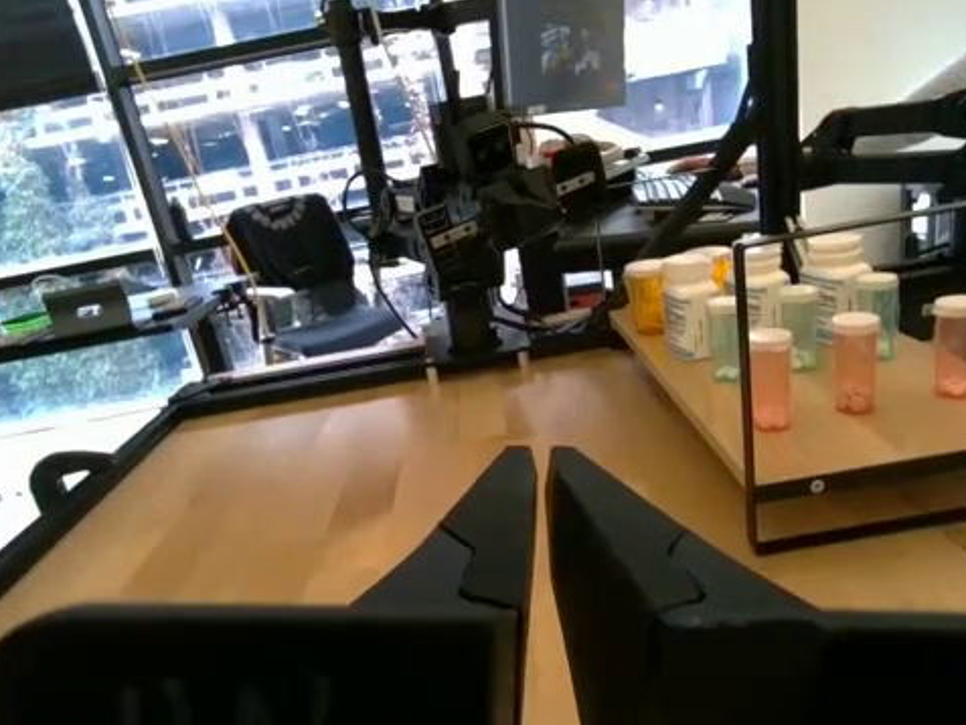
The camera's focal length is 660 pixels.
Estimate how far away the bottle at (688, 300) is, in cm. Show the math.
Actual span ≈ 8.5 cm
Edges: (686, 359), (691, 256)
Apparent span = √((691 − 686)² + (359 − 256)²) = 103 px
Depth = focal length × actual span / apparent span = 660 × 8.5 / 103 = 54.5 cm
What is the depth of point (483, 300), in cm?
75.7
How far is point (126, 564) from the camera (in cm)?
49.0
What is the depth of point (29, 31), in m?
2.922
